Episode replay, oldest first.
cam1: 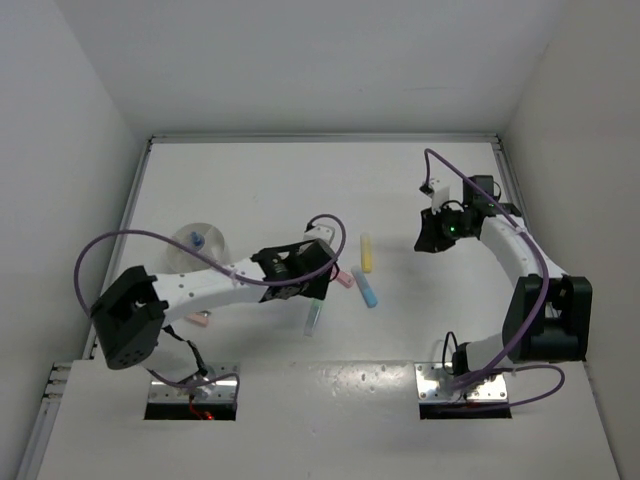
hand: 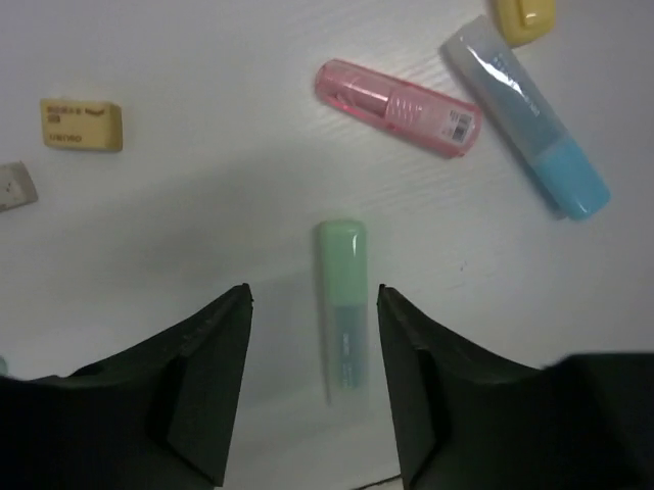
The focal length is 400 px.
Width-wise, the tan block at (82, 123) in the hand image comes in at 0.9 in.
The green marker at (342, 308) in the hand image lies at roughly 8.5 in from the camera.
